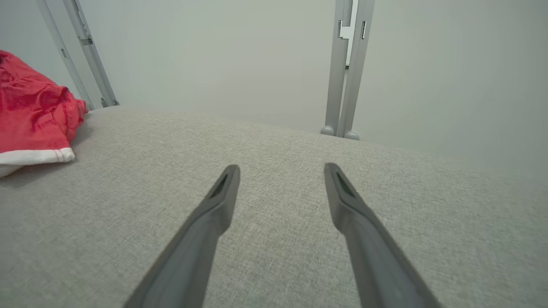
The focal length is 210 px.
more remote of pixel [226, 72] and the metal post at [346, 69]	pixel [226, 72]
farther one between pixel [49, 58] and pixel [379, 20]	pixel [49, 58]
Distance (pixel [49, 58], the metal post at [346, 69]) (millimeters)	1075
distance from camera to pixel [497, 116] (millimeters)	433
pixel [121, 51] depth (from camera) (millimeters)	824
pixel [264, 245] distance from pixel [269, 195] (millimeters)	49
pixel [379, 20] ↔ pixel [121, 51] distance (millimeters)	925
depth to pixel [269, 195] (millimeters)	182
